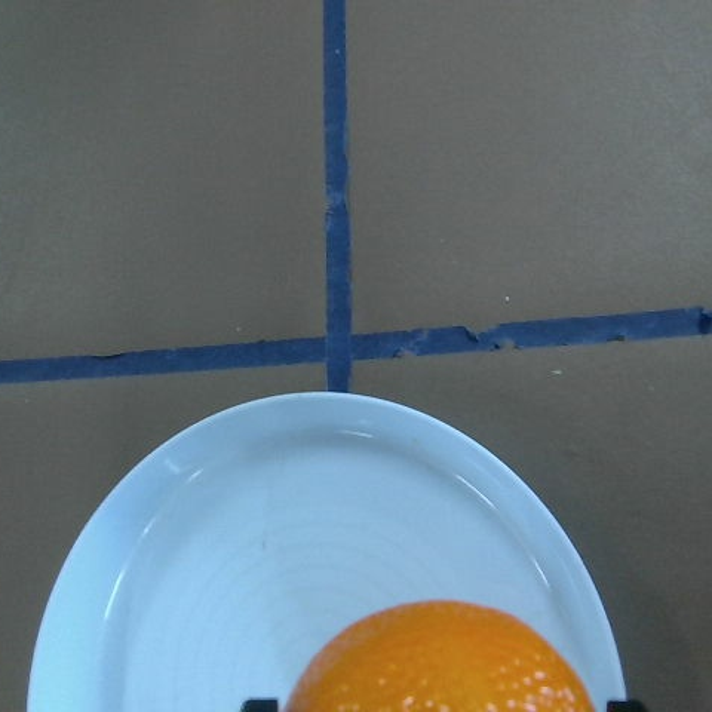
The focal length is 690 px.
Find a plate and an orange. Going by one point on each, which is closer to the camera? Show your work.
Plate: pixel (279, 551), depth ≈ 23.7 cm
Orange: pixel (441, 659), depth ≈ 16.8 cm
Depths: 16.8 < 23.7
Closer: orange
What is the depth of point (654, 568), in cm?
21.3
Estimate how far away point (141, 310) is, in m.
0.28
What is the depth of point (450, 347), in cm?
24.7
